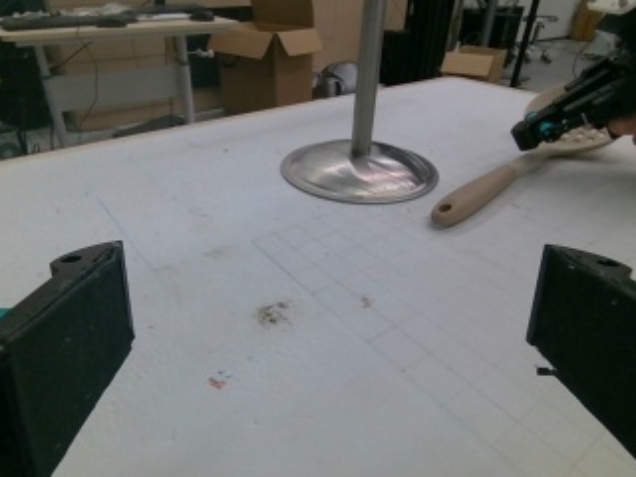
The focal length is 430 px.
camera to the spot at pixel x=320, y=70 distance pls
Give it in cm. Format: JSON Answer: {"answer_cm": 281.9}
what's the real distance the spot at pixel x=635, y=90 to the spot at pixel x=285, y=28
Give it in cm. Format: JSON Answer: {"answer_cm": 231.8}
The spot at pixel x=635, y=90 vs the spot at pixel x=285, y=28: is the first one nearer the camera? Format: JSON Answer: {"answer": true}
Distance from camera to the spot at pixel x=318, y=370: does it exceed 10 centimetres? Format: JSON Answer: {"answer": true}
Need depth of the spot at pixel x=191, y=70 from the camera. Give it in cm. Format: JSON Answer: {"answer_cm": 248.9}
